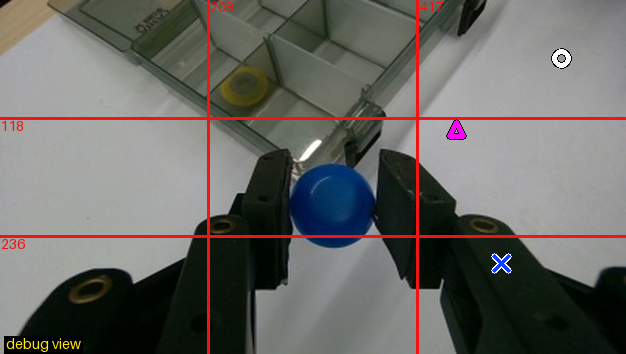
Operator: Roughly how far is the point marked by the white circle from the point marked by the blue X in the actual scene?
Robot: about 200 mm
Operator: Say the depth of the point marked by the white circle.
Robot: about 196 mm
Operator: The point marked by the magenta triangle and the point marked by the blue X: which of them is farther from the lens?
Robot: the point marked by the magenta triangle
